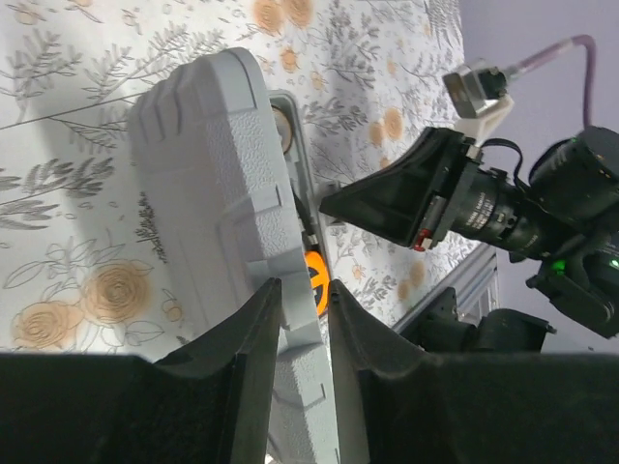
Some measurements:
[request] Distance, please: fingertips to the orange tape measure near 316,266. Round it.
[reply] That's about 7 inches.
